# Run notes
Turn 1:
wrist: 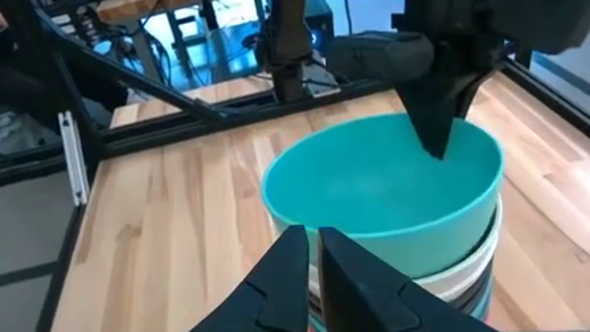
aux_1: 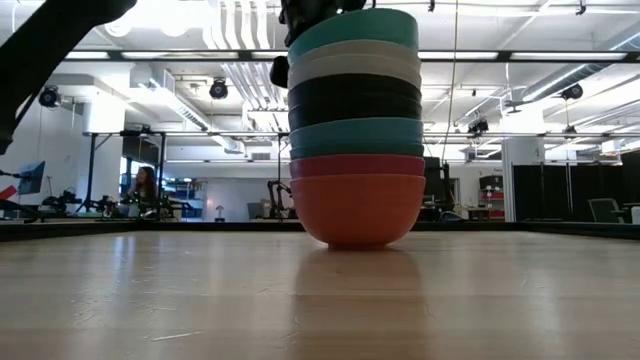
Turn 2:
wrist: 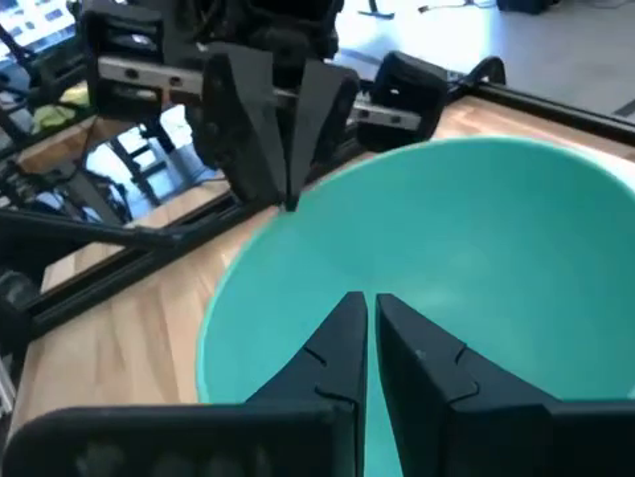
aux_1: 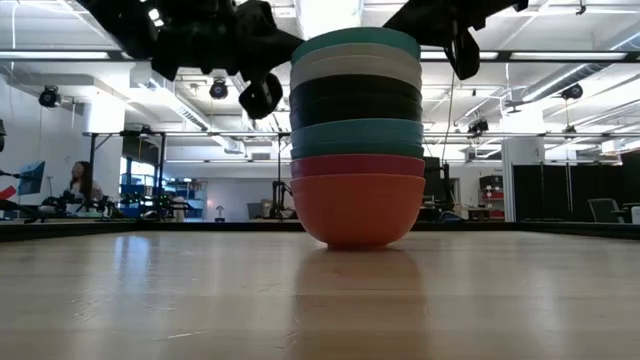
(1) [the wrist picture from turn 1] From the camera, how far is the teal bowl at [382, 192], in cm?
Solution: Approximately 35.0 cm
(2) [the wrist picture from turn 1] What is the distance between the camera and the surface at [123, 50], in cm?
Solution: Approximately 175.7 cm
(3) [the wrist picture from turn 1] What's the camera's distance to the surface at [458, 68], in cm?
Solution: Approximately 27.6 cm
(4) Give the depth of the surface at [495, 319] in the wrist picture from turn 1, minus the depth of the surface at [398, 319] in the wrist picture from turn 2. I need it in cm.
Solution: 32.9 cm
